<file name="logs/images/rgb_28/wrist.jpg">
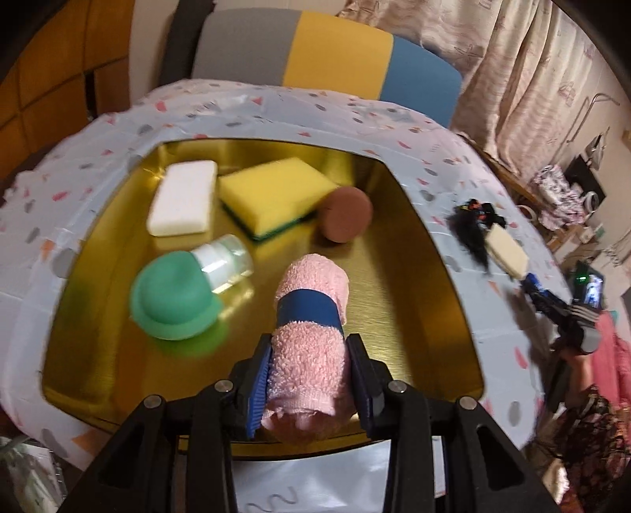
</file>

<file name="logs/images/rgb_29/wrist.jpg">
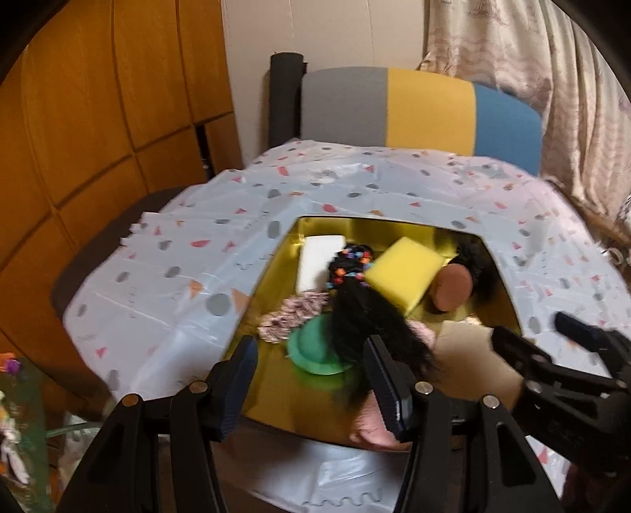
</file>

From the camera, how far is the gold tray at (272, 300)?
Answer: about 28.2 cm
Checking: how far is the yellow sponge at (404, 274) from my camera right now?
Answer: about 26.1 cm
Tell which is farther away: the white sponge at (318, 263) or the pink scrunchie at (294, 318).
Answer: the white sponge
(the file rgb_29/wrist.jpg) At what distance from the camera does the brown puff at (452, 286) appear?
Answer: about 23.8 cm
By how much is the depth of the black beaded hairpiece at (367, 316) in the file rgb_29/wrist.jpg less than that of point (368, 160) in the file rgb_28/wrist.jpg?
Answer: 7.6 cm
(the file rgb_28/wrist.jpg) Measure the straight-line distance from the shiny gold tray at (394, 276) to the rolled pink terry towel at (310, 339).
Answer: about 15.4 cm
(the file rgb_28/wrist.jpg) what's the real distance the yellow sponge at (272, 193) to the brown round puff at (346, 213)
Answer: about 6.8 cm
